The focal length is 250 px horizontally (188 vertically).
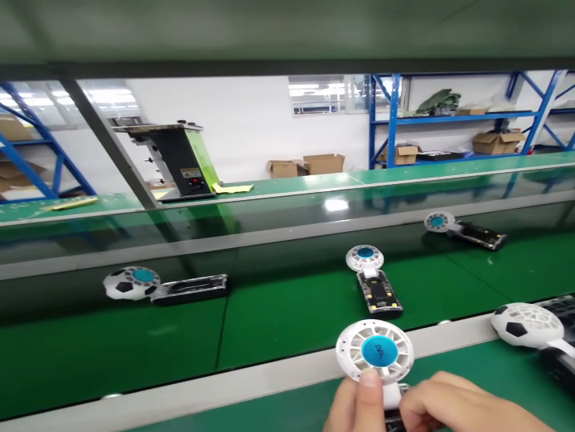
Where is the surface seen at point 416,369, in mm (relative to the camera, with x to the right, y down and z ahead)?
(134, 213, 216)

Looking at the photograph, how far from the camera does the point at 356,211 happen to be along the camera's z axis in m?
4.205

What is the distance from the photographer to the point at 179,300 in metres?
0.404

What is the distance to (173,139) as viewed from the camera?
0.992 metres

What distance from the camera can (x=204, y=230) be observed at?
1.167 m

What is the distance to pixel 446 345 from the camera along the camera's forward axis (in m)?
0.234

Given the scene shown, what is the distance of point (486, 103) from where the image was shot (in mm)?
2979

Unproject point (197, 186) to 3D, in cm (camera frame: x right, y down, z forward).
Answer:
(-32.4, -13.5, 106.2)

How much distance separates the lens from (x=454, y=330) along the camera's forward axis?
0.839 feet

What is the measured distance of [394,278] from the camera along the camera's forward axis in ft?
1.294

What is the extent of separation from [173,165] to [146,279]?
74.1 cm

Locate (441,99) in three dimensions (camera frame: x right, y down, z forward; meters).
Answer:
(1.801, -1.793, 2.942)

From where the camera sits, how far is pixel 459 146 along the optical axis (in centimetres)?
319.6
